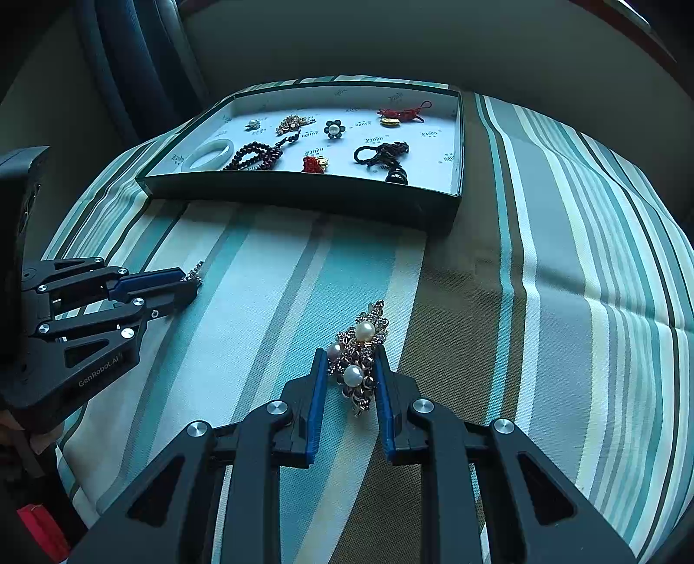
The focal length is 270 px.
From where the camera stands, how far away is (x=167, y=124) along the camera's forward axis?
60.3 centimetres

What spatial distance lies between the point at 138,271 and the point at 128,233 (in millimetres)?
82

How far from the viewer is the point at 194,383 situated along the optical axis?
5.20 inches

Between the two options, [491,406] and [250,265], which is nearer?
[491,406]

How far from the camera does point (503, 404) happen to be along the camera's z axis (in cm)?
10.9

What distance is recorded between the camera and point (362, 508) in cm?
9.4

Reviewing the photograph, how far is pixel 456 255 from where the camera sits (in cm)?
15.5

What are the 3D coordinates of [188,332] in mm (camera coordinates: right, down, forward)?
(-106, 28, 149)

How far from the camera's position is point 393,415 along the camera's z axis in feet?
0.24

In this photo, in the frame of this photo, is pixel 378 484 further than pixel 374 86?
No

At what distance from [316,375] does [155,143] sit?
54.2 cm

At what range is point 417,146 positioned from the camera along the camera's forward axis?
0.22 metres

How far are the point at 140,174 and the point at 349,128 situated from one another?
0.25m

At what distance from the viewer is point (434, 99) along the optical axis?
0.24m

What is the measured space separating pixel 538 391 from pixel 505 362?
0.088 ft

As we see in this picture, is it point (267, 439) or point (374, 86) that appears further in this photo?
point (374, 86)

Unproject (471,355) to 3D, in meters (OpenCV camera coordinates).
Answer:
(0.063, 0.034, 0.125)
